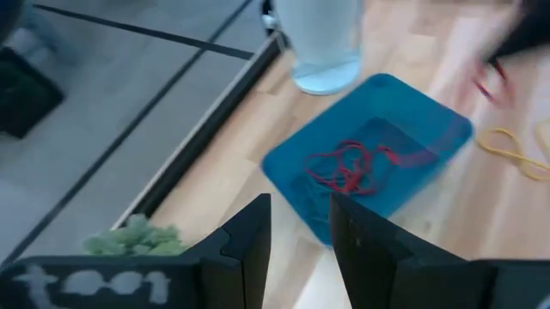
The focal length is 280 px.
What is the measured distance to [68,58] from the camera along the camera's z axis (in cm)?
254.6

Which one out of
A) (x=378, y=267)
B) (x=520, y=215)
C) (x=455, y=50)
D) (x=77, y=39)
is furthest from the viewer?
(x=77, y=39)

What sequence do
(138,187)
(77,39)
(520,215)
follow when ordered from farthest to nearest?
(77,39) → (138,187) → (520,215)

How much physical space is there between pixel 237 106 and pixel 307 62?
130mm

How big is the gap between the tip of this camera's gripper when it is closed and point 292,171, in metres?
0.237

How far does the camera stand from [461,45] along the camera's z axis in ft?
1.319

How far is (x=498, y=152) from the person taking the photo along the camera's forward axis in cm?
30.9

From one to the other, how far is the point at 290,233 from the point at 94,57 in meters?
2.952

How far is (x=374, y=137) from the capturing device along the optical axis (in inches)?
13.97

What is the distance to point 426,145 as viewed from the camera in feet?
1.075

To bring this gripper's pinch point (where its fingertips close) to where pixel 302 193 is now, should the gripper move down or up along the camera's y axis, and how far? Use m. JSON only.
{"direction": "down", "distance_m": 0.025}

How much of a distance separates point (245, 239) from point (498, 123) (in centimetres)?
37.9

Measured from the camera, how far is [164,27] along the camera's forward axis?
245.6 centimetres

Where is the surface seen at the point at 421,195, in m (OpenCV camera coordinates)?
(0.160, 0.042, 0.307)

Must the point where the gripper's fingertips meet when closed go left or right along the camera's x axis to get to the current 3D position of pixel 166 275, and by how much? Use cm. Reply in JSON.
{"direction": "left", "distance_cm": 2.4}

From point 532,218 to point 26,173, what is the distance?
2591mm

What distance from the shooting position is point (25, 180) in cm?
188.0

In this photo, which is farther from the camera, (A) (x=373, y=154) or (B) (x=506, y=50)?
(A) (x=373, y=154)

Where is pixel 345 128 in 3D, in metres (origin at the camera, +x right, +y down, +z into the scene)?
(0.085, -0.037, 0.349)

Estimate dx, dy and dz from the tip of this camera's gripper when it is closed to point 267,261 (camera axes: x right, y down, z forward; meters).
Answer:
(-0.013, 0.016, -0.017)

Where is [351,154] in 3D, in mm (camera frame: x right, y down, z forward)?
(93, -4, 350)

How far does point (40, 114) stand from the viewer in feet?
7.209

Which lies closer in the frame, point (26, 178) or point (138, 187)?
point (138, 187)

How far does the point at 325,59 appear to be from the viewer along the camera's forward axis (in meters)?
0.398

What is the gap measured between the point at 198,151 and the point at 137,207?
0.113 meters

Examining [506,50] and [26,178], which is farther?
[26,178]

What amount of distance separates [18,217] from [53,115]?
87.8cm
